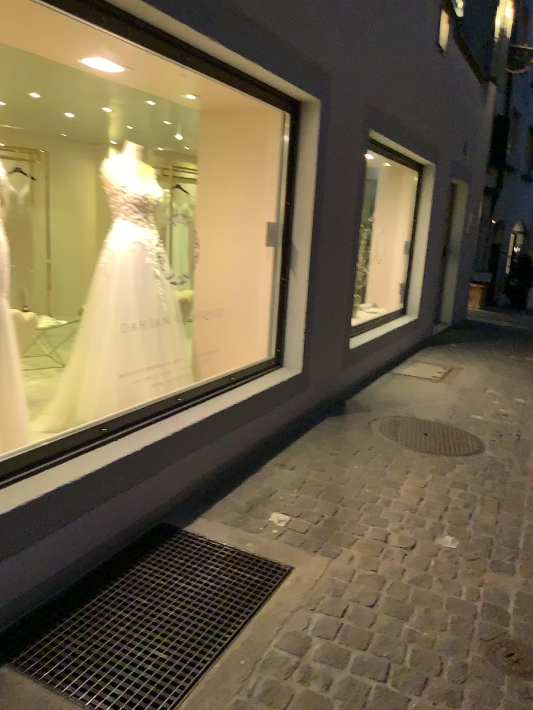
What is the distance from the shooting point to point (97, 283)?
348 cm

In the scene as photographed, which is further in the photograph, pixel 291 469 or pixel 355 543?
pixel 291 469

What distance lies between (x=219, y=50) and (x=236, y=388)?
172cm

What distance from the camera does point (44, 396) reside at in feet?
12.4

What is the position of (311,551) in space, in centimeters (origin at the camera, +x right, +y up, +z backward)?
(19, -84, -242)

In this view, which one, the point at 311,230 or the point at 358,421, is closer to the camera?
the point at 311,230

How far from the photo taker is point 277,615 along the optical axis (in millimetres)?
2021

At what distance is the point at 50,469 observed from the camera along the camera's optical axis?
2096mm

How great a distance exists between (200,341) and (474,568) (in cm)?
231

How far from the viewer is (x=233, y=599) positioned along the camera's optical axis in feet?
6.87

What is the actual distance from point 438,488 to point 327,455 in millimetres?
659

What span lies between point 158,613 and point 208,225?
260 centimetres

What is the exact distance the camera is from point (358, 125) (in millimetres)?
4152

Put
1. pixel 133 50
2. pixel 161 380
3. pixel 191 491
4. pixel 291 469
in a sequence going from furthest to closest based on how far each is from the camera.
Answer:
pixel 161 380, pixel 291 469, pixel 191 491, pixel 133 50

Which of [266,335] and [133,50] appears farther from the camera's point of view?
[266,335]

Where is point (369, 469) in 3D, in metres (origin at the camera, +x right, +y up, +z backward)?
(0.58, -0.68, -3.30)

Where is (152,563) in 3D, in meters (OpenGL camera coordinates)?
(-0.44, -0.84, -2.29)

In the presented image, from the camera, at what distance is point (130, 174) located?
340cm

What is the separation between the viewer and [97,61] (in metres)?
2.63

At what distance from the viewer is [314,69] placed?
339 cm

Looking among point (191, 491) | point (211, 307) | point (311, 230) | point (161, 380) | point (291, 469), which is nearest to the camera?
point (191, 491)

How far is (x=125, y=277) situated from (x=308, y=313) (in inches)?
47.4

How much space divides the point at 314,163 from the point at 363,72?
0.99 metres
